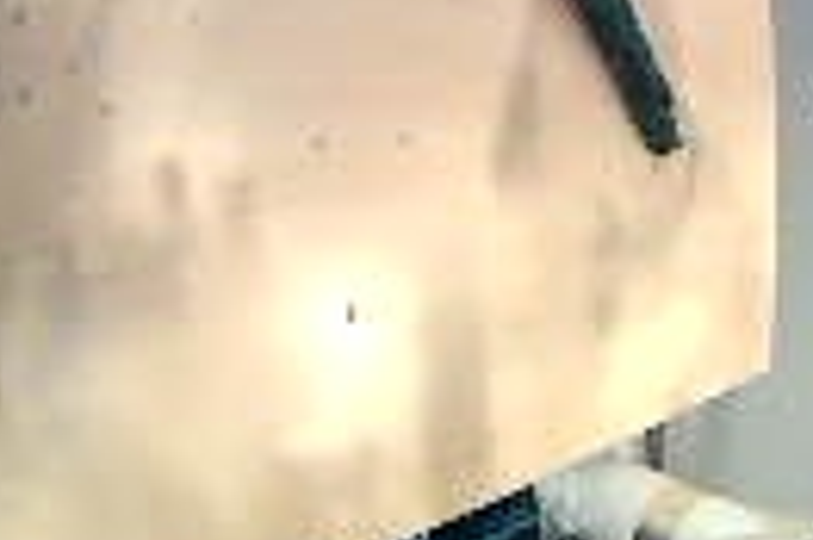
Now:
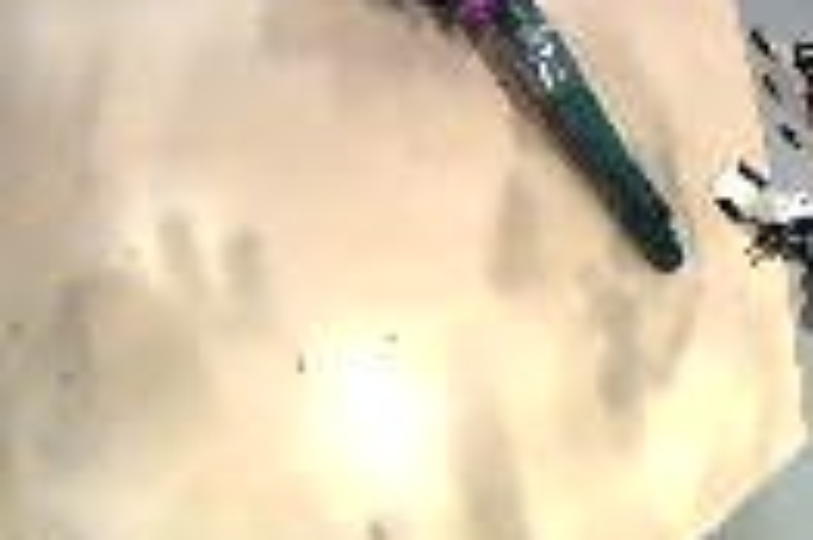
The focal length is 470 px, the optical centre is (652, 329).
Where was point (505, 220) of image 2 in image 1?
[518, 73]
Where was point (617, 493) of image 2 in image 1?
[581, 350]
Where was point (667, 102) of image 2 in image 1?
[688, 9]
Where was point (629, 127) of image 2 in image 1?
[648, 17]
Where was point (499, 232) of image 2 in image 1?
[512, 79]
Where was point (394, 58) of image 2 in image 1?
out of view
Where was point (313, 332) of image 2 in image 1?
[331, 122]
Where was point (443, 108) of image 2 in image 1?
out of view
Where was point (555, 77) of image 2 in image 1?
out of view
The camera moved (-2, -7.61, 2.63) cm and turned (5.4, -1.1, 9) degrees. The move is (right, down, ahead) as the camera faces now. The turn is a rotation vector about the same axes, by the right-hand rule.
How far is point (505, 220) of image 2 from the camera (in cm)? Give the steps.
Same point in image 1: (518, 73)
Lens distortion: too large to triangulate
Depth by eye ~ 33.3 cm
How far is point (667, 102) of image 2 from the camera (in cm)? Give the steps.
Same point in image 1: (688, 9)
Lens distortion: too large to triangulate
Depth by eye ~ 47.5 cm
